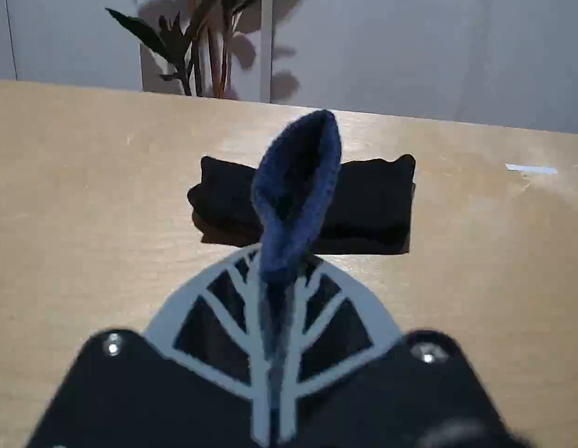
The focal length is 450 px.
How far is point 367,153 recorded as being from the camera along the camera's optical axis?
0.395 metres

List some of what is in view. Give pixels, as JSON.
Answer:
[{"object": "navy sock", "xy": [298, 190]}]

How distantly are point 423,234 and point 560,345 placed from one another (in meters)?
0.104

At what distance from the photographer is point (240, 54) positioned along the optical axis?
1.618 metres

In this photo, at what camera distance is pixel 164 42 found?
1.390 metres

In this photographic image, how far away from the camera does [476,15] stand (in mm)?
1558

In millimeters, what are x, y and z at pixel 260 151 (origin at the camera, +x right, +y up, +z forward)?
(-25, 60, 391)

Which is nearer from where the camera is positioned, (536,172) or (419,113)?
(536,172)

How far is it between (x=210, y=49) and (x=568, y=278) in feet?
4.800

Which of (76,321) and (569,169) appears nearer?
(76,321)

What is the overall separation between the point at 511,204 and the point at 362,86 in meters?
1.569

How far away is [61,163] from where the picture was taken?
0.359 m

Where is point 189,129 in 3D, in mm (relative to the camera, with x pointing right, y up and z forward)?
(-97, 89, 431)

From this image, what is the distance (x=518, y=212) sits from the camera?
0.319 metres

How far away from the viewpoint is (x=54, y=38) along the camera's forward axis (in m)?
1.878

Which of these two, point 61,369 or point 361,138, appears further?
point 361,138

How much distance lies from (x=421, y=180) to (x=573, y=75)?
4.914 ft

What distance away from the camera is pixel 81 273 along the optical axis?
0.827 ft
